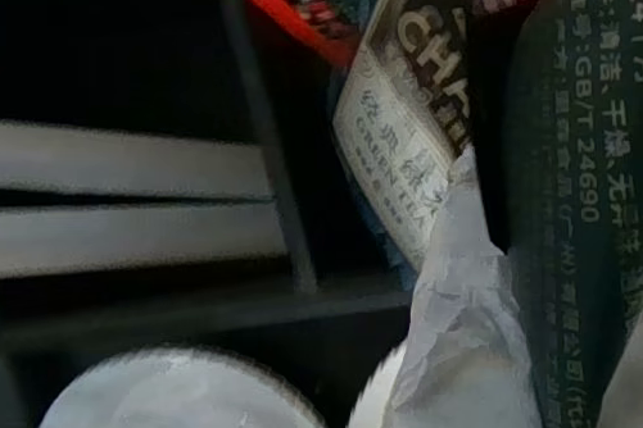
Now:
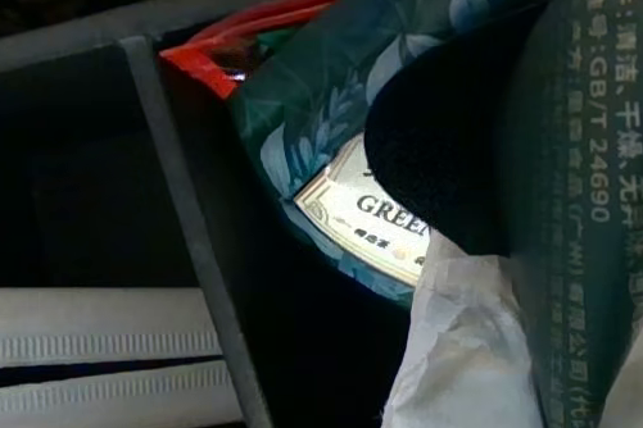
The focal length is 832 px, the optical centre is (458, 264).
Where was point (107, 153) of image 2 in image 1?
[150, 38]
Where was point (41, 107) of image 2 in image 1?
out of view
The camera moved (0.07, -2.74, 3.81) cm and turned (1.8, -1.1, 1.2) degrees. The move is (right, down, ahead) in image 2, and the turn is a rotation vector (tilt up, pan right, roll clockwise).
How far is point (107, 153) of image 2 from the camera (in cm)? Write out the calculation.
Match in image 1: (150, 38)
Lens distortion: small
Corrected for the turn = (150, 38) rotated by (-1.8, 1.1, -1.2) degrees = (166, 74)
Parallax in y = 74 - 153 = -79 px
Pixels from centre = 74 - 264 = -190 px
Depth = (focal length * move down - pixels from centre * move ahead) / parallax = (832 * (-2.74) - (-190) * 3.81) / (-79) = (-2279.68 - (-723.9)) / (-79) = -1555.78 / (-79) = 19.7 cm
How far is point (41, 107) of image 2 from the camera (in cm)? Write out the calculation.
Match in image 1: out of view, so can't triangulate
Depth ~ 14.6 cm
